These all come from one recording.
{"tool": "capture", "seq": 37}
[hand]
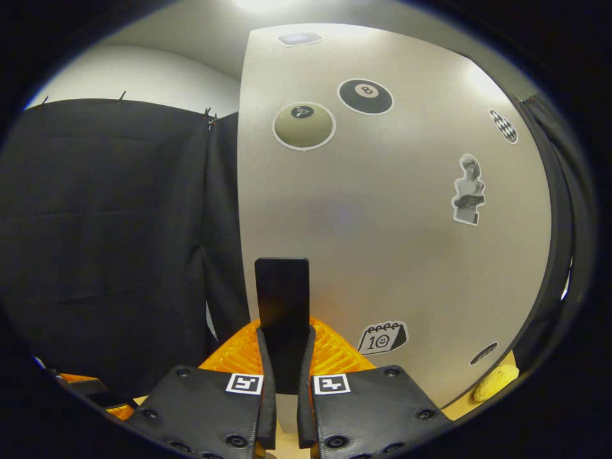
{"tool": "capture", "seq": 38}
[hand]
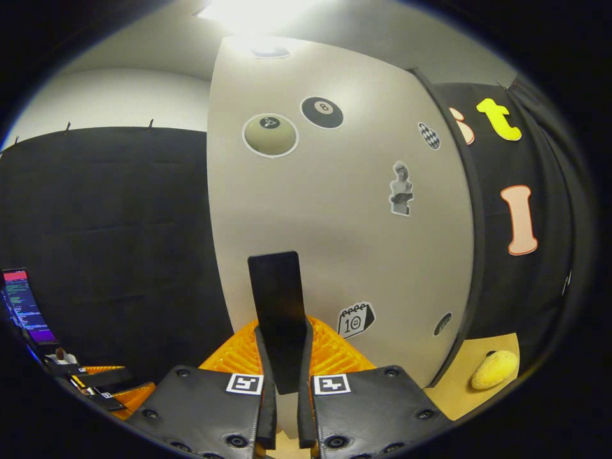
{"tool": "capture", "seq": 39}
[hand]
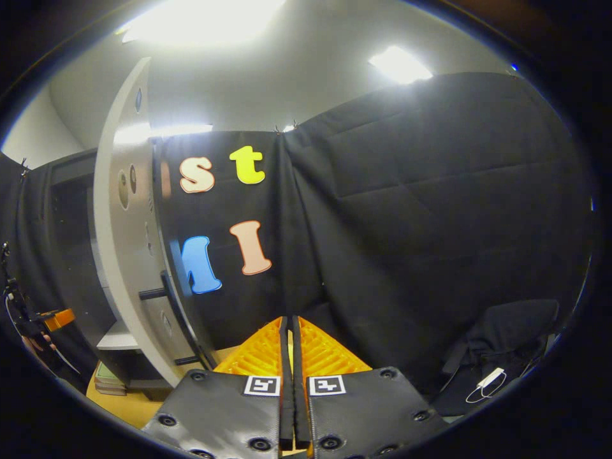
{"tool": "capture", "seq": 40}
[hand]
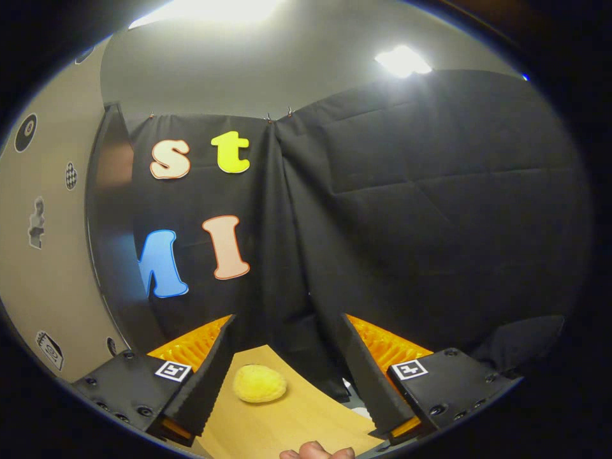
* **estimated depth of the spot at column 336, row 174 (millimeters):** 768
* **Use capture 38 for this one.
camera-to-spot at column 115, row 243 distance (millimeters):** 568
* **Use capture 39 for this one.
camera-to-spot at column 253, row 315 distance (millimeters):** 911
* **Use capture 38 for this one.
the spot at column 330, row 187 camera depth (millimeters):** 120
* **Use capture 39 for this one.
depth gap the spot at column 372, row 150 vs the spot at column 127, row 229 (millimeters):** 672
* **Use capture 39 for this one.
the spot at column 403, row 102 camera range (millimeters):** 684
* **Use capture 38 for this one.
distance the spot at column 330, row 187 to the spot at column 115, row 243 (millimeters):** 927
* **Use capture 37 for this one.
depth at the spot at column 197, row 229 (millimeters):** 1043
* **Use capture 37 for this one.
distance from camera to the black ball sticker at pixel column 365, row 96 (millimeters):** 142
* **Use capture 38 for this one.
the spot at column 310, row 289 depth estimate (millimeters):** 113
